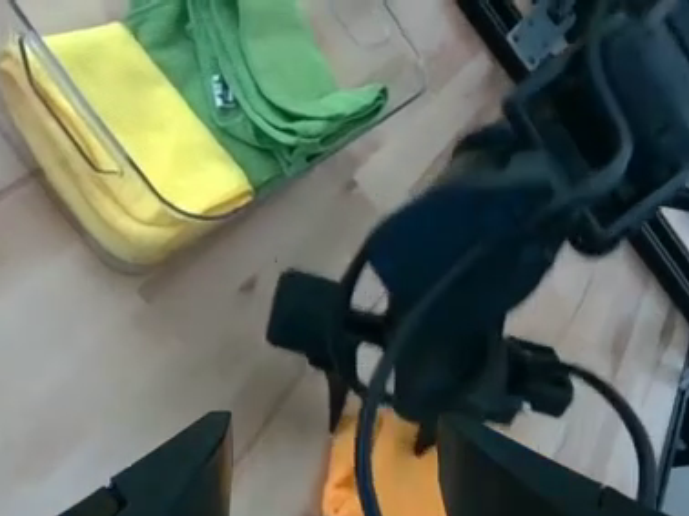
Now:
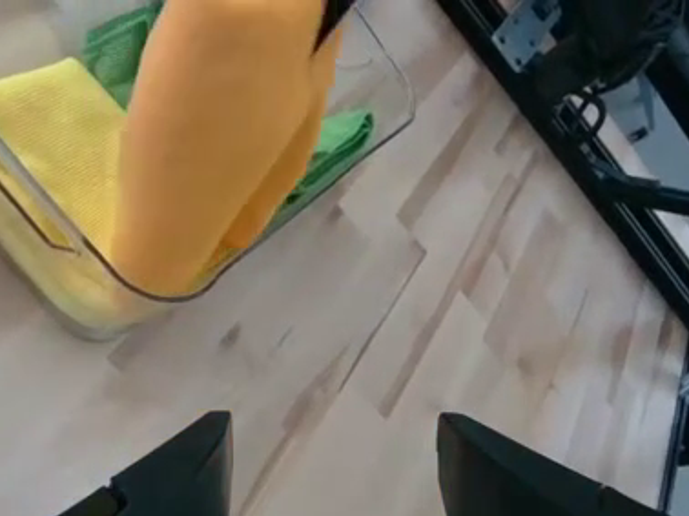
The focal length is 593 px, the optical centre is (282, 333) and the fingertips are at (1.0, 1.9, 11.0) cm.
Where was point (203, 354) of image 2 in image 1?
[223, 297]
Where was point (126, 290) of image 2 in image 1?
[162, 207]
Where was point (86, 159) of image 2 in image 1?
[127, 109]
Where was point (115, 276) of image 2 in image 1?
[154, 193]
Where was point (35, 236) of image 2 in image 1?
[82, 165]
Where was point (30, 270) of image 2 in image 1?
[72, 204]
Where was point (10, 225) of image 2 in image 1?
[59, 161]
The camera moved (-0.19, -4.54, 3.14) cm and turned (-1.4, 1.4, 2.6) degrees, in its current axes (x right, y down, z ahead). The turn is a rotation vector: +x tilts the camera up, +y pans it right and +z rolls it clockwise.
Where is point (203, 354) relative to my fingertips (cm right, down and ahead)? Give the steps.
In image 1: (223, 297)
Lens distortion: small
With the camera's turn undone = (223, 297) rotated by (1.4, -1.4, -2.6) degrees = (206, 285)
Disparity in y = 285 - 354 = -69 px
Pixels from centre = 285 - 333 = -48 px
Depth = (focal length × move down - pixels from centre × move ahead) / disparity = (593 × (-4.54) - (-48) × 3.14) / (-69) = (-2692.22 - (-150.72)) / (-69) = -2541.5 / (-69) = 36.8 cm
Right of the camera = (x - centre x) × depth / focal length = (203 - 282) × 36.8 / 593 = -4.9 cm
Down from the camera = (y - centre y) × depth / focal length = (354 - 333) × 36.8 / 593 = 1.3 cm
From the fingertips = (right, down, depth) - fingertips = (-4.9, 1.3, 36.8) - (1.0, 1.9, 11.0) = (-5.9, -0.6, 25.8) cm
Would the fingertips close on that exact spot? no
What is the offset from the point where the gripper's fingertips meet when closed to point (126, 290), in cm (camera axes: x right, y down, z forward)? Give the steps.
In image 1: (162, 207)
Lens distortion: small
With the camera's turn undone = (162, 207) rotated by (1.4, -1.4, -2.6) degrees = (140, 197)
Disparity in y = 197 - 290 = -93 px
Pixels from centre = 197 - 333 = -136 px
Depth = (focal length × move down - pixels from centre × move ahead) / disparity = (593 × (-4.54) - (-136) × 3.14) / (-93) = (-2692.22 - (-427.04)) / (-93) = -2265.18 / (-93) = 24.4 cm
Right of the camera = (x - centre x) × depth / focal length = (126 - 282) × 24.4 / 593 = -6.4 cm
Down from the camera = (y - centre y) × depth / focal length = (290 - 333) × 24.4 / 593 = -1.8 cm
From the fingertips = (right, down, depth) - fingertips = (-6.4, -1.8, 24.4) - (1.0, 1.9, 11.0) = (-7.4, -3.7, 13.4) cm
Would the fingertips close on that exact spot? no
